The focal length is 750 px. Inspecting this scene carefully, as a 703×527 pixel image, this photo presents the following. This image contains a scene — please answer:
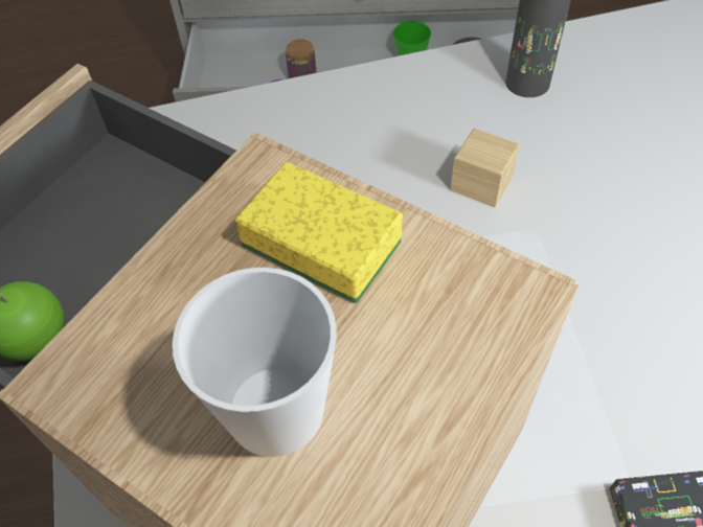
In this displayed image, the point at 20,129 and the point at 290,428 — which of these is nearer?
the point at 290,428

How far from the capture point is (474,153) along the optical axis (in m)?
0.88

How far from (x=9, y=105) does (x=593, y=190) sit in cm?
170.7

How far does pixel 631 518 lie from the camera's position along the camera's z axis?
66.5cm

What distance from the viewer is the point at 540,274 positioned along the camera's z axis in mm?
536

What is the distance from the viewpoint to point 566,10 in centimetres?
91.3

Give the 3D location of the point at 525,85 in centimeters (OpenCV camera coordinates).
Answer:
(23.0, -23.5, 99.5)

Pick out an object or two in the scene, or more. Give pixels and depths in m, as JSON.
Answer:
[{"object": "sponge", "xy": [320, 231], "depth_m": 0.522}, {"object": "block", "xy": [483, 167], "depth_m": 0.862}, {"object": "cup", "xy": [258, 357], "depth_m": 0.482}]

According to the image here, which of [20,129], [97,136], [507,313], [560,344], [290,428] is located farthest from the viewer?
[560,344]

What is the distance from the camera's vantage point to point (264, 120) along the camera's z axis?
3.296 feet

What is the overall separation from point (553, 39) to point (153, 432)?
2.334 feet

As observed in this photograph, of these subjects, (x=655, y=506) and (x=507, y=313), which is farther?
(x=655, y=506)

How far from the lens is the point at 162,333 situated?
1.698ft

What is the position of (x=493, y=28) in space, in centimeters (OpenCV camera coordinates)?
(33.8, -56.1, 179.8)

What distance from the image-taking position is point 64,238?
67.3cm

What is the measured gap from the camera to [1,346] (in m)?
0.56

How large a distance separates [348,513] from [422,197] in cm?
53.6

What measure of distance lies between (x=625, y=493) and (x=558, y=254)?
28.4cm
